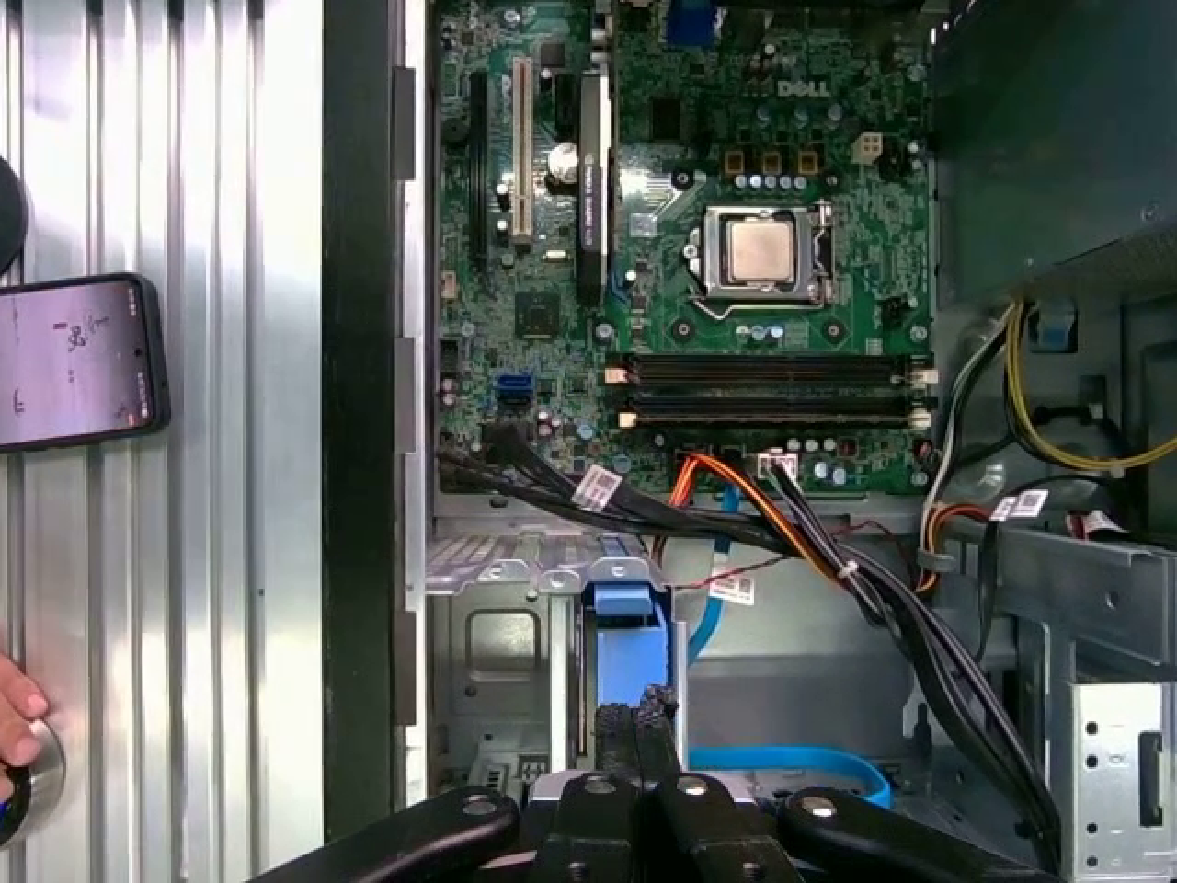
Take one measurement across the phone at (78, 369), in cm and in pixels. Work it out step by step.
True span ≈ 7.8 cm
Opposite edges: (68, 280), (86, 441)
Span in the image = √((86 − 68)² + (441 − 280)²) = 162 px
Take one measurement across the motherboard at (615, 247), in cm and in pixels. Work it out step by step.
True span ≈ 24.1 cm
Opposite edges: (440, 247), (927, 247)
Span in the image = 927 − 440 = 487 px
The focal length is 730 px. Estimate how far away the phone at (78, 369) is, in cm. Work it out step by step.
Distance = focal length × true span / span in the image = 730 × 7.8 / 162 = 35.1 cm
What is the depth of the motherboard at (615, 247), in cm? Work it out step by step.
Distance = focal length × true span / span in the image = 730 × 24.1 / 487 = 36.1 cm
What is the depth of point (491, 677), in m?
0.36
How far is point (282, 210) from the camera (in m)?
0.37
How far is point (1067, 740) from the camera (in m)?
0.22
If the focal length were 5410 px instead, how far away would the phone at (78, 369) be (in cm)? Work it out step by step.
Distance = focal length × true span / span in the image = 5410 × 7.8 / 162 = 260.5 cm
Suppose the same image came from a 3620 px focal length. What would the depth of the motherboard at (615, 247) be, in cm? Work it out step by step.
Distance = focal length × true span / span in the image = 3620 × 24.1 / 487 = 179.1 cm
